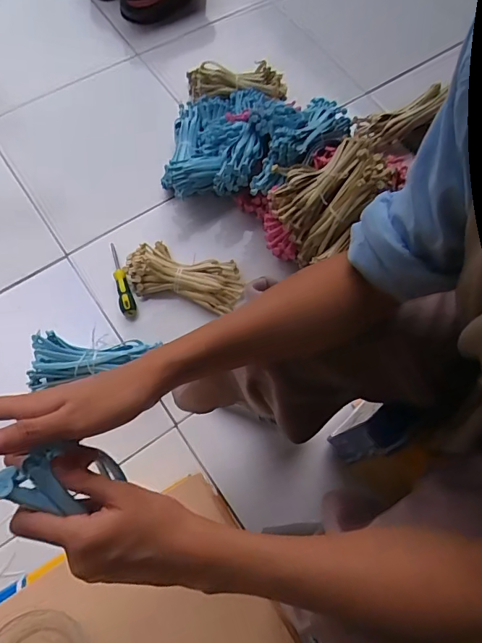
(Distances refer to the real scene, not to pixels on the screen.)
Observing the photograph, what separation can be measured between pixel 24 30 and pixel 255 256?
87.3 cm

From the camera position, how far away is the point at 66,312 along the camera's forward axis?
0.914 metres

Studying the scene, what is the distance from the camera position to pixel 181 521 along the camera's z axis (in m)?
0.299

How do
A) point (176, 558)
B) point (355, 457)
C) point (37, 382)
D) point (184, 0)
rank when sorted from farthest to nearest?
point (184, 0) → point (37, 382) → point (355, 457) → point (176, 558)

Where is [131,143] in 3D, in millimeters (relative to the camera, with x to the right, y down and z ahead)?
(-305, -496, 1247)

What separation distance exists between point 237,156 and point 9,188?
2.237 ft

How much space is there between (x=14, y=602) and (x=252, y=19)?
1.309m

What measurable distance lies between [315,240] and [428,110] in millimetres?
411

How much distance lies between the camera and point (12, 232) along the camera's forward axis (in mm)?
1245

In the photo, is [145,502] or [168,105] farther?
[168,105]

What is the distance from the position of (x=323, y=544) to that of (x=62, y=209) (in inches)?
48.12

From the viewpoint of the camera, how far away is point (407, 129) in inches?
36.45

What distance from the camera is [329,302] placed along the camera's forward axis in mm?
370

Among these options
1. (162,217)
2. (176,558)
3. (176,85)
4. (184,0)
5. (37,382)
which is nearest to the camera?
(176,558)

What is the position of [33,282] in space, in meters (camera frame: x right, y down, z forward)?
(-0.393, -0.073, 0.851)

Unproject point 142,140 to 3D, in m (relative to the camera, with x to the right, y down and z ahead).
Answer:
(-0.275, -0.509, 1.258)

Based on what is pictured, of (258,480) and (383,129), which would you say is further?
(383,129)

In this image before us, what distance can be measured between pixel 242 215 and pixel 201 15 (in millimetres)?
514

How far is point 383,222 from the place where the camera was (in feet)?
1.077

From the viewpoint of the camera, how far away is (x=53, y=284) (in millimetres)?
871

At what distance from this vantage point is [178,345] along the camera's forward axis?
1.081ft

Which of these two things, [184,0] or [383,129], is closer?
[383,129]

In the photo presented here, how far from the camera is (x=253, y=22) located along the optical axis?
117.2 cm
